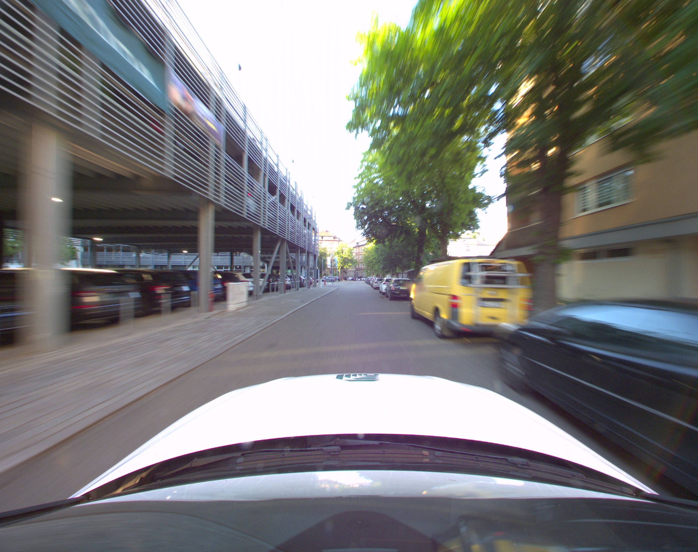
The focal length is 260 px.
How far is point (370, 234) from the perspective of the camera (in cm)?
2560

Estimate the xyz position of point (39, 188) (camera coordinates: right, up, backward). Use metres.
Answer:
(-6.07, 1.64, -5.05)

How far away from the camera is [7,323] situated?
498cm

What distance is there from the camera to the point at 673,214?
7.76 metres

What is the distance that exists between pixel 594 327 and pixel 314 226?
106 ft

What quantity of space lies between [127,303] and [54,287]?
280 cm

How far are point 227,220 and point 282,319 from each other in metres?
9.14

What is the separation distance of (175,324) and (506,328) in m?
8.47

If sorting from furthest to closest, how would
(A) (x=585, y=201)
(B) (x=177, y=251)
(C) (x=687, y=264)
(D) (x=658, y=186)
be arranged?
(B) (x=177, y=251)
(A) (x=585, y=201)
(D) (x=658, y=186)
(C) (x=687, y=264)

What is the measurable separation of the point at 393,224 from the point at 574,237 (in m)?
14.2

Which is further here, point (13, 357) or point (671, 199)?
point (671, 199)

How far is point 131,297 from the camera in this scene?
7760 mm

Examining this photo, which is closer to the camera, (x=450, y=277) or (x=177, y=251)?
(x=450, y=277)

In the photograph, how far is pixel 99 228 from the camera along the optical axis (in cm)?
2090

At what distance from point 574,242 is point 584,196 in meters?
2.56

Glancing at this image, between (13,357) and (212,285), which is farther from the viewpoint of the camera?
(212,285)

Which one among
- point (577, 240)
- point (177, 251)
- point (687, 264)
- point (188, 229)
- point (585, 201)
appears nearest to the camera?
point (687, 264)

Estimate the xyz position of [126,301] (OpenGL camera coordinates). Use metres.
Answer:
(-5.52, -0.65, -6.34)

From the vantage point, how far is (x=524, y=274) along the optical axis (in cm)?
562

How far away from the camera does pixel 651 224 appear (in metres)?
7.77

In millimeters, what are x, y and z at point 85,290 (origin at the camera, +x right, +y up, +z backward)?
(-6940, -398, -6748)

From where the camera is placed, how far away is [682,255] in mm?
7639

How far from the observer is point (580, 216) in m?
11.0
